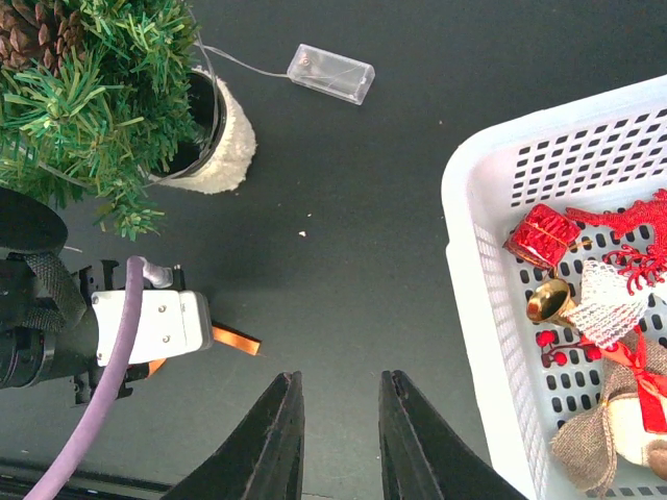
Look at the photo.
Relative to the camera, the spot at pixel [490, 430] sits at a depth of 21 centimeters.
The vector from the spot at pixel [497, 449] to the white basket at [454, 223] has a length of 12 centimeters.
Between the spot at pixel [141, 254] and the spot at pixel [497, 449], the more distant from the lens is the spot at pixel [141, 254].
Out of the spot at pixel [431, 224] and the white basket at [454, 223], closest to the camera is the white basket at [454, 223].
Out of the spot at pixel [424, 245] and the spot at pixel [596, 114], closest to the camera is the spot at pixel [596, 114].
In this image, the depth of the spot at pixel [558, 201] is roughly 30 centimeters.
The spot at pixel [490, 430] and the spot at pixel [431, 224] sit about 17 centimeters from each other.
